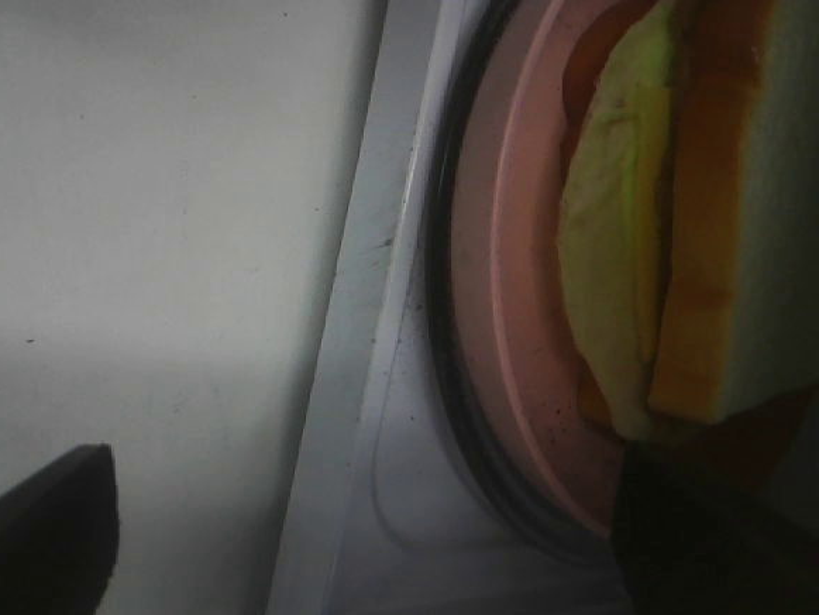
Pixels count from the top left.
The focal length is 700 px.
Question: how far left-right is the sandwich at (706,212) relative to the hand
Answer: Right: 0.095 metres

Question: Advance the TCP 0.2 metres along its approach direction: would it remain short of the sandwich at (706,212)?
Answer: No

